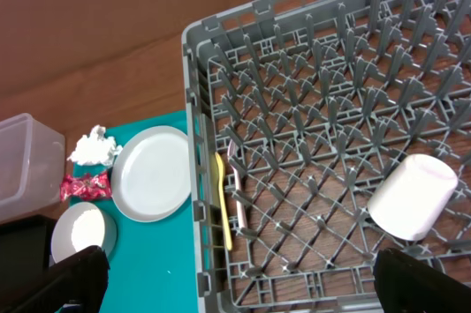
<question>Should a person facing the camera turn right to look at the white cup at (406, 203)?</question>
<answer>no</answer>
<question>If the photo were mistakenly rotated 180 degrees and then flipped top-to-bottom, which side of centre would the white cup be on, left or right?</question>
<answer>left</answer>
